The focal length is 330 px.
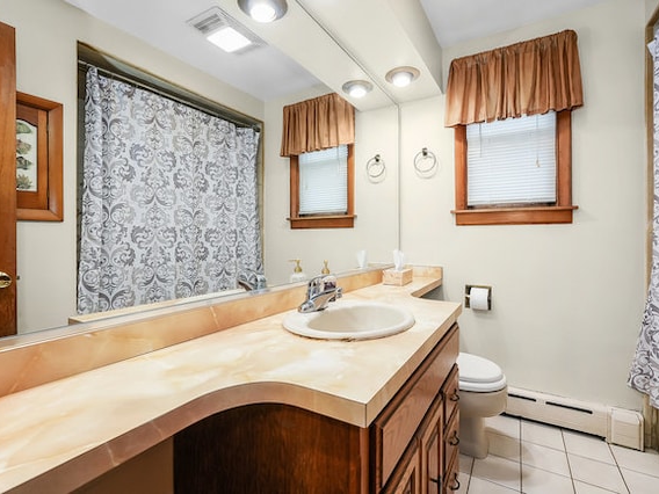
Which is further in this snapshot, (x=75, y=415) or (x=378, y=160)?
(x=378, y=160)

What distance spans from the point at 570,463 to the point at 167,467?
1.87m

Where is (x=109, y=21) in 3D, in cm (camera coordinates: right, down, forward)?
(-50, -51, 77)

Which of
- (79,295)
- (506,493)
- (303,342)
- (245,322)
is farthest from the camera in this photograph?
(506,493)

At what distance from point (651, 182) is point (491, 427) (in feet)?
5.23

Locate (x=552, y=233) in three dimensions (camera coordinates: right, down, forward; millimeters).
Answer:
(1322, -78, 1908)

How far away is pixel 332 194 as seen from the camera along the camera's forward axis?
1.64 m

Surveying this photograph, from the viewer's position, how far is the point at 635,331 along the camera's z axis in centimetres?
175

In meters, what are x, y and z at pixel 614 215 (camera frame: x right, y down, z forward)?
(1.57, -0.18, 1.77)

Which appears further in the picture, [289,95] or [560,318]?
[560,318]

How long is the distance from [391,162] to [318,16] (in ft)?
3.19

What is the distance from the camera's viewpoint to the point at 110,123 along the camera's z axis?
0.77m

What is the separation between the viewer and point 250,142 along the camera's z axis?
1.16 meters

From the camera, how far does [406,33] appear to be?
1606 millimetres

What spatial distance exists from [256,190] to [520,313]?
1.79m

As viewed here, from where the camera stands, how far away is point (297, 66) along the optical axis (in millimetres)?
1409

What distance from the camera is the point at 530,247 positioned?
6.46 feet

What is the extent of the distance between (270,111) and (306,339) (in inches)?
32.7

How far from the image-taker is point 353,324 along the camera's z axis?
1432 mm

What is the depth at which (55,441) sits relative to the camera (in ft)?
1.60

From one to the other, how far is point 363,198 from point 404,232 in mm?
584

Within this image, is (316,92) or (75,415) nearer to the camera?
(75,415)

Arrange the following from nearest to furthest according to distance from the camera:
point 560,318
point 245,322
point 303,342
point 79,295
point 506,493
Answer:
point 79,295 < point 303,342 < point 245,322 < point 506,493 < point 560,318
